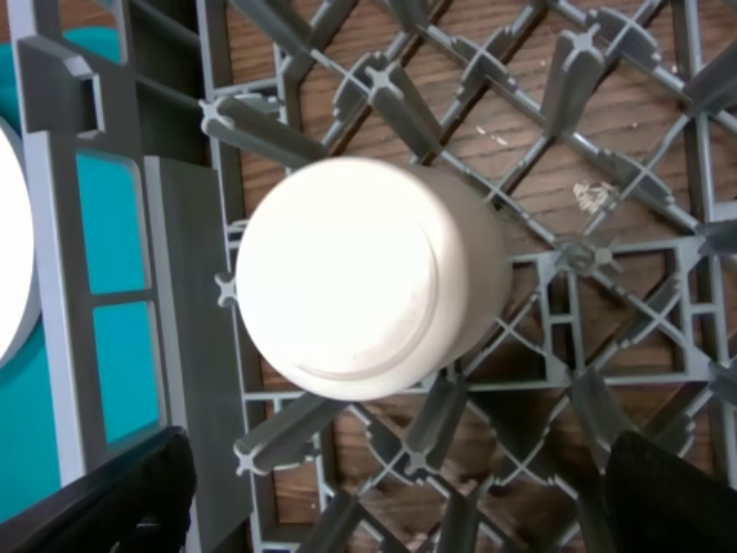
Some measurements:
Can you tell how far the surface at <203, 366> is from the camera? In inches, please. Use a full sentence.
The range from the camera to the surface at <203, 366> is 8.3 in.
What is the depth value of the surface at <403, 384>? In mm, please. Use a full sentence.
The estimated depth of the surface at <403, 384> from the camera is 113 mm.
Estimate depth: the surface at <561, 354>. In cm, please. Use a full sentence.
The surface at <561, 354> appears at a camera distance of 20.0 cm.
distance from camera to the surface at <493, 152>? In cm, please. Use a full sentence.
The surface at <493, 152> lies at roughly 21.4 cm from the camera.
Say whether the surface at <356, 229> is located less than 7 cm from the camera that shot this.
No.
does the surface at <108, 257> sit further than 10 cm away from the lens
Yes.
